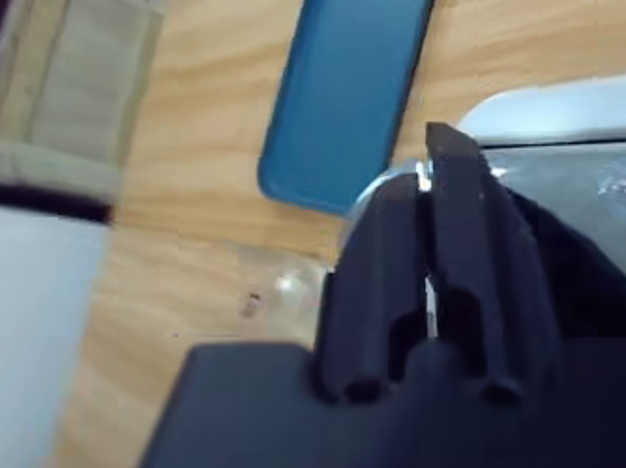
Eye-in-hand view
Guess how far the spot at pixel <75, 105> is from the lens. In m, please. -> 0.927
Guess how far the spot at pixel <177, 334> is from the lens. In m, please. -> 0.585
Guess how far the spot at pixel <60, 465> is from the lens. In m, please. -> 0.723
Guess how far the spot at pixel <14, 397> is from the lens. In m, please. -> 0.797
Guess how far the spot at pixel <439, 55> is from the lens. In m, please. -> 0.386
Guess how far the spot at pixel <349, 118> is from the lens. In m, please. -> 0.443
